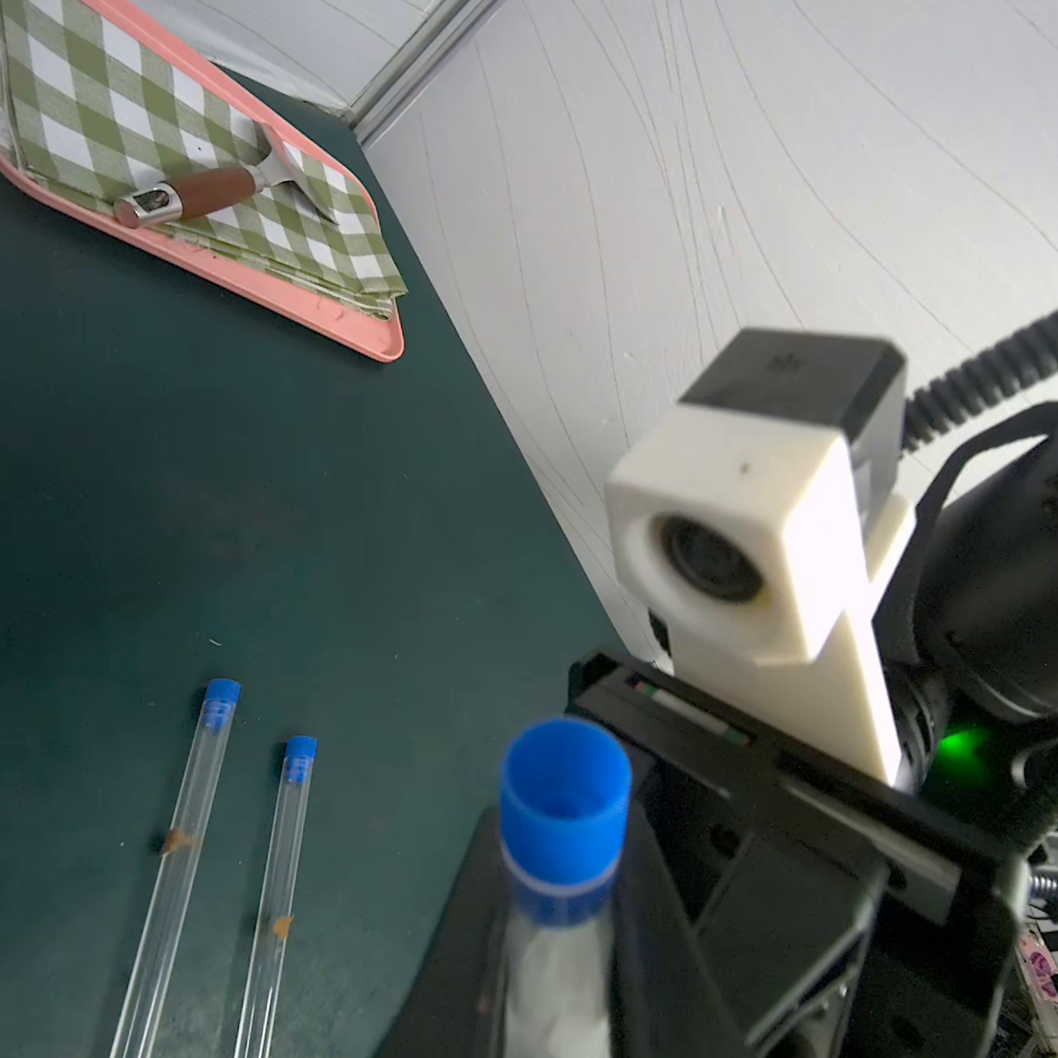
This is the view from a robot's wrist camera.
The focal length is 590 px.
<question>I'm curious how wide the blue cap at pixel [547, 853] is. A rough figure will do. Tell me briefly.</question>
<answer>It measures about 14 mm.</answer>
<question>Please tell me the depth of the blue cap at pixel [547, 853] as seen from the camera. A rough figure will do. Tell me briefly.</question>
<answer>About 65 mm from the camera.</answer>
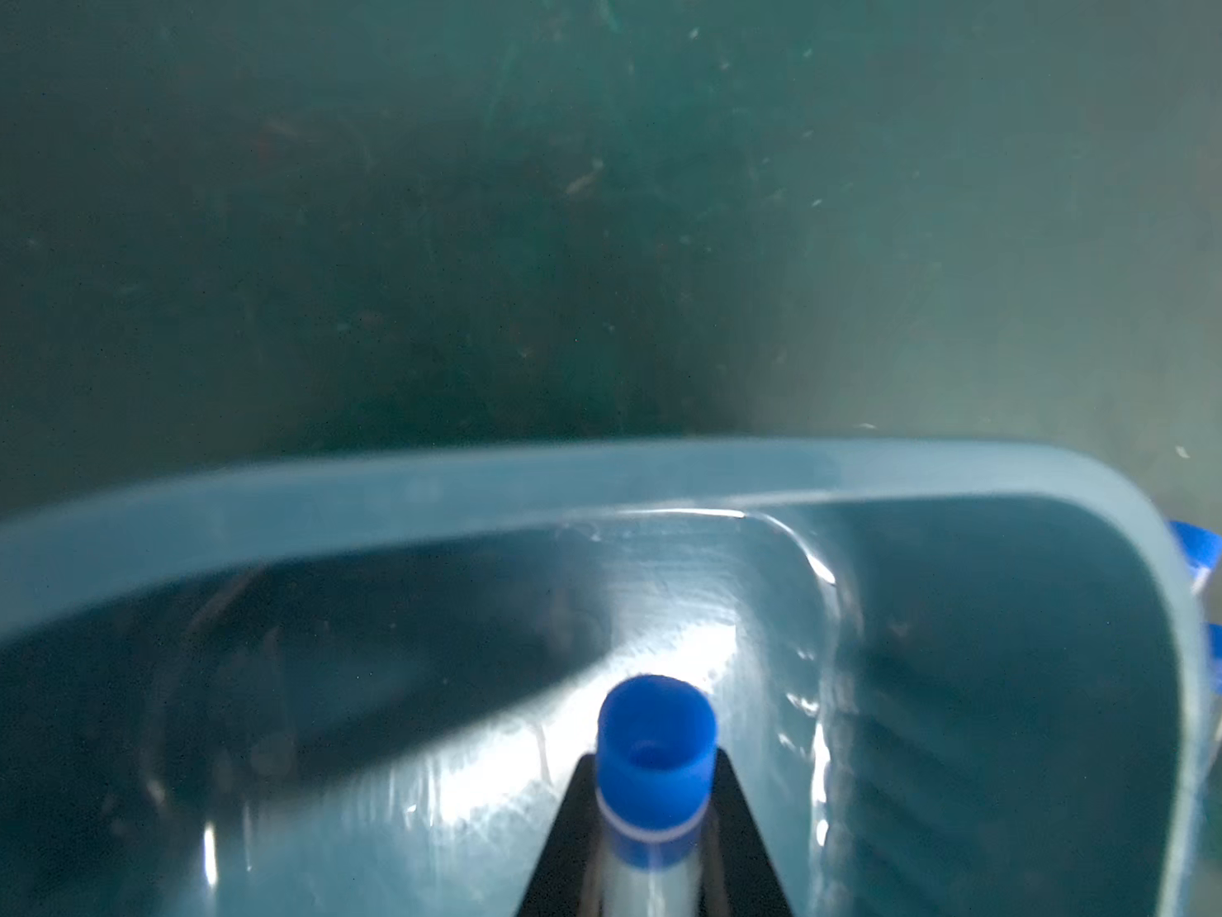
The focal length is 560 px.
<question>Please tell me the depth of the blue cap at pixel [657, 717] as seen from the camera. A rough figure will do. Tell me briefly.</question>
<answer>About 66 mm from the camera.</answer>
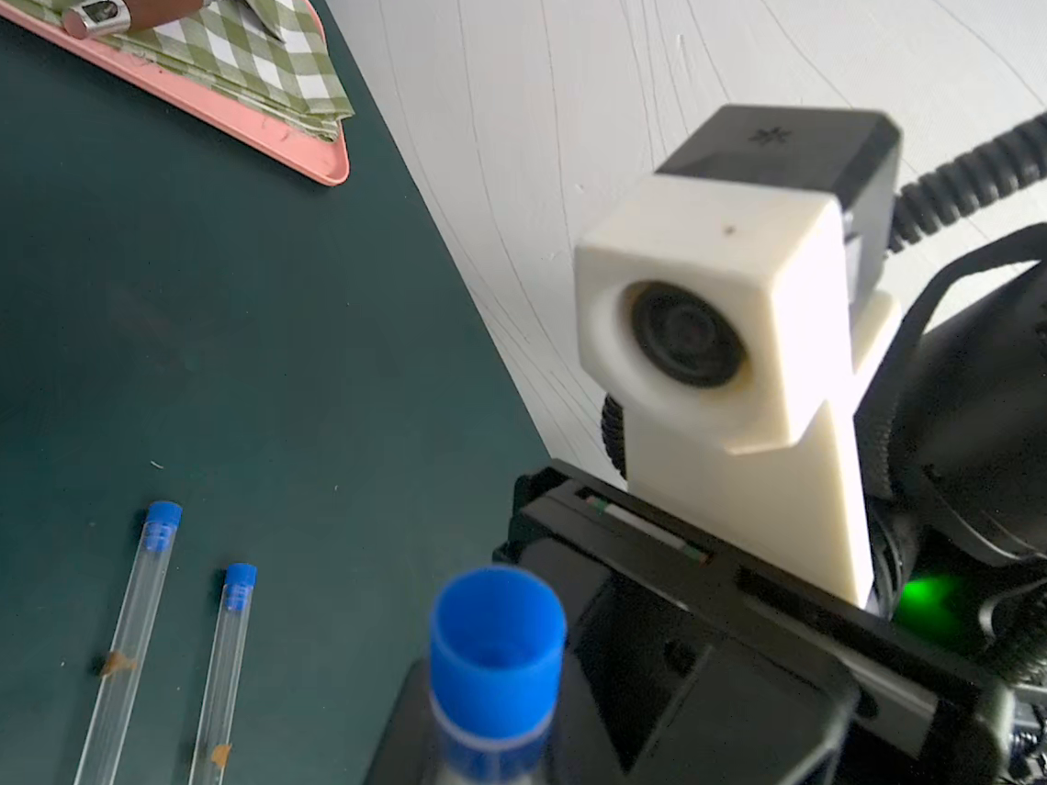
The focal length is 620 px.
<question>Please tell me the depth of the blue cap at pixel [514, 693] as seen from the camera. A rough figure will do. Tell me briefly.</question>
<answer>About 65 mm from the camera.</answer>
